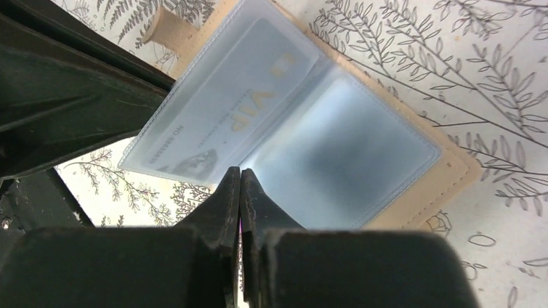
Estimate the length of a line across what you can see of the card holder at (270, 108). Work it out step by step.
True size ≈ 17.4 cm
Edges: (174, 71), (478, 170)
Size in the image = √((478 − 174)² + (170 − 71)²) = 320 px
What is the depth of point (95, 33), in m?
0.126
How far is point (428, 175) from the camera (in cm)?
13.5
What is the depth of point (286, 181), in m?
0.165
